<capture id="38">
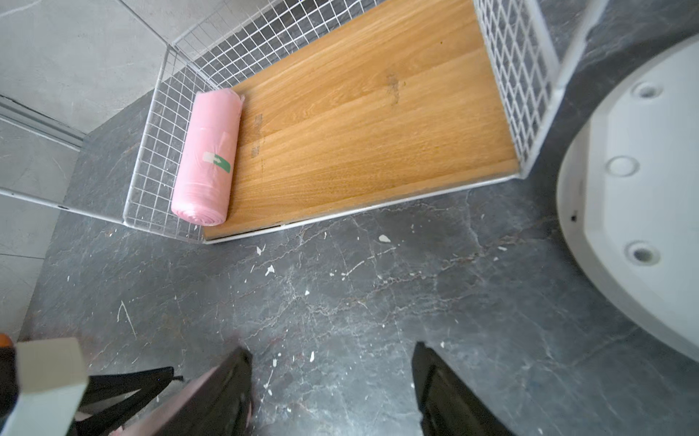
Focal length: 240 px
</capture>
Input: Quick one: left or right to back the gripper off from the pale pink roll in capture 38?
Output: right
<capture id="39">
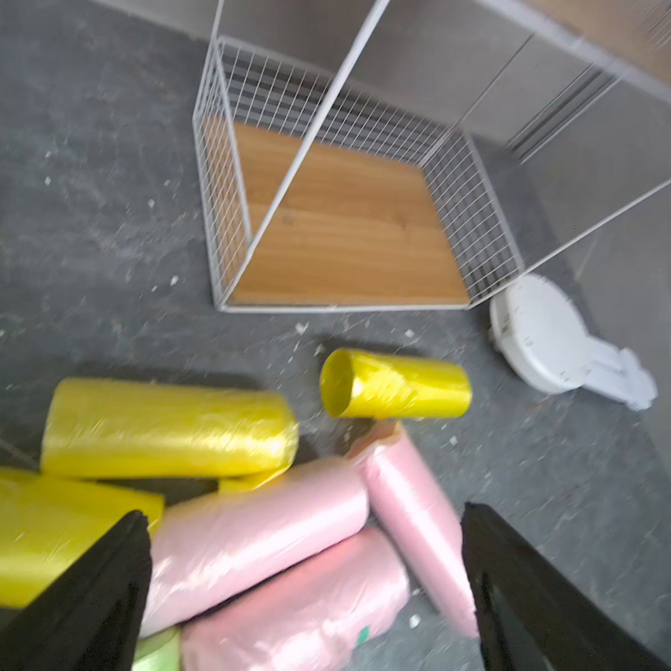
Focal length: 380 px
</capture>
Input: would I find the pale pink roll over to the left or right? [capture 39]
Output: left
